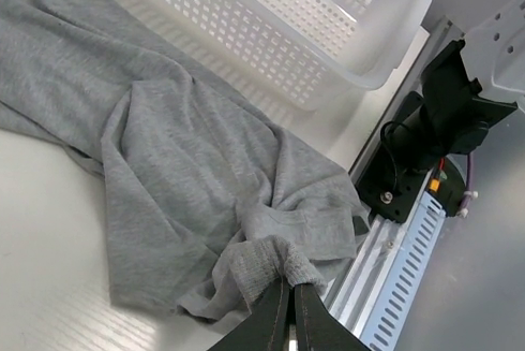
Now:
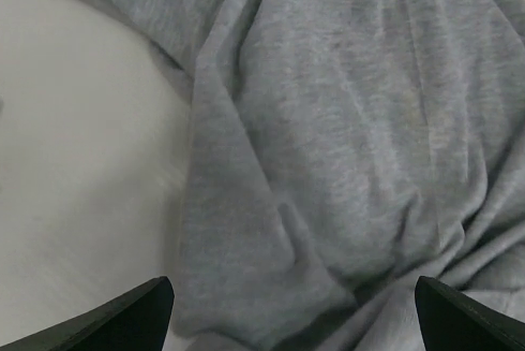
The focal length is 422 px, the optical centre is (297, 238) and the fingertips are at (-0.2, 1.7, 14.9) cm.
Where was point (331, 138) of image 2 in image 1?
[180, 173]
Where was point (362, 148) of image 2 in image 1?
[198, 176]
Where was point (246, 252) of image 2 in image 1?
[150, 240]
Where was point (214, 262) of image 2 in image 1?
[132, 251]
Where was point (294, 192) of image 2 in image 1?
[167, 205]
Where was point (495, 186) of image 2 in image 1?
[275, 183]
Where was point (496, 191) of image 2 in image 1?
[277, 185]
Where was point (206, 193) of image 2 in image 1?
[120, 210]
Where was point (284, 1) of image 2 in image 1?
[139, 115]
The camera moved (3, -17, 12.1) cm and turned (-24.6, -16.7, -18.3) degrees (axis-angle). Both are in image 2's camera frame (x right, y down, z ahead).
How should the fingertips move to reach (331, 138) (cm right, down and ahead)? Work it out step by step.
In image 1: (180, 173)
Lens distortion: small
Corrected for the turn = (180, 173) rotated by (24.6, 16.7, 18.3) degrees = (358, -53)
Shift in y = -53 − 138 = -191 px
Pixels from centre = -53 − 238 = -291 px
Depth = (focal length × move down − pixels from centre × move ahead) / shift = (422 × (-17) − (-291) × 12.1) / (-191) = (-7174 − (-3521.1)) / (-191) = -3652.9 / (-191) = 19.1 cm
Right of the camera = (x − centre x) × depth / focal length = (331 − 297) × 19.1 / 422 = 1.5 cm
Down from the camera = (y − centre y) × depth / focal length = (138 − 238) × 19.1 / 422 = -4.5 cm
Offset = (right, down, depth) − fingertips = (1.5, -4.5, 19.1) − (-0.2, 1.7, 14.9) = (1.7, -6.2, 4.2) cm
Between the fingers? no
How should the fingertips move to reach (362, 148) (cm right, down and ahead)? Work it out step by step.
In image 1: (198, 176)
Lens distortion: small
Corrected for the turn = (198, 176) rotated by (24.6, 16.7, 18.3) degrees = (377, -44)
Shift in y = -44 − 148 = -192 px
Pixels from centre = -44 − 238 = -282 px
Depth = (focal length × move down − pixels from centre × move ahead) / shift = (422 × (-17) − (-282) × 12.1) / (-192) = (-7174 − (-3412.2)) / (-192) = -3761.8 / (-192) = 19.6 cm
Right of the camera = (x − centre x) × depth / focal length = (362 − 297) × 19.6 / 422 = 3.0 cm
Down from the camera = (y − centre y) × depth / focal length = (148 − 238) × 19.6 / 422 = -4.2 cm
Offset = (right, down, depth) − fingertips = (3.0, -4.2, 19.6) − (-0.2, 1.7, 14.9) = (3.2, -5.9, 4.7) cm
Between the fingers? no
